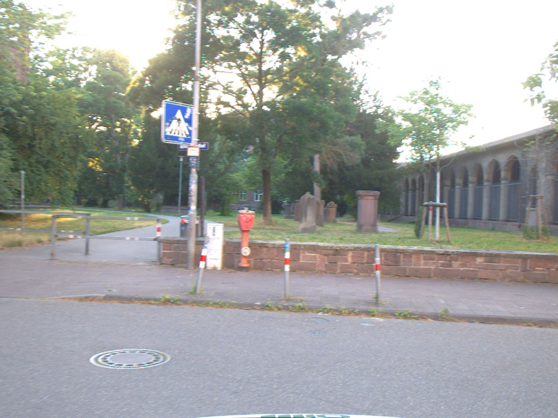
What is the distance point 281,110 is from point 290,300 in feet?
62.1

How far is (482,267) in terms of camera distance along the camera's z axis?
11955 mm

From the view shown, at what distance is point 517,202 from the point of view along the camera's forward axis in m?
36.4

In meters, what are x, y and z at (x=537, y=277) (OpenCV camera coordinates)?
(5.43, 1.38, 11.87)

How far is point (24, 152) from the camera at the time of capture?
77.3 ft

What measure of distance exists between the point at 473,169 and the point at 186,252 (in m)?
36.1

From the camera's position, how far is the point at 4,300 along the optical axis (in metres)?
9.20

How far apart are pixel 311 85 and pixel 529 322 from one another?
69.6ft

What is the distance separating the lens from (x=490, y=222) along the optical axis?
131 ft

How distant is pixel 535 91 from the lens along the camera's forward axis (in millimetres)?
11425

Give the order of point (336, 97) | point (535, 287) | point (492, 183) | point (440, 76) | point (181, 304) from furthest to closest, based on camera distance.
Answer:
point (492, 183)
point (336, 97)
point (440, 76)
point (535, 287)
point (181, 304)

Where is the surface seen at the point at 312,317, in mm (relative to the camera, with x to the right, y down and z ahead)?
(497, 1546, 8423)

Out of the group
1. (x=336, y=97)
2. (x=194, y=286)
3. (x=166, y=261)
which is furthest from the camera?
(x=336, y=97)

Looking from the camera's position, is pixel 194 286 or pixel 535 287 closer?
pixel 194 286

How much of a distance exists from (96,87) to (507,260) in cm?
6671

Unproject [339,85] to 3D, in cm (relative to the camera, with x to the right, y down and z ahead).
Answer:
(324, -626, 2987)

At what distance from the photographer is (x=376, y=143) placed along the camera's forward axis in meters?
49.7

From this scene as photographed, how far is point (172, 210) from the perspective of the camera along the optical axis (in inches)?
2132

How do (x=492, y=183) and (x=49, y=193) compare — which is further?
(x=492, y=183)

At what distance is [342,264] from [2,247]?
869 cm

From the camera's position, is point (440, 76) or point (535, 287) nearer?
point (535, 287)

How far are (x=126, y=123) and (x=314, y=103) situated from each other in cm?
5486

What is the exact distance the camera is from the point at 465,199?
46068 mm
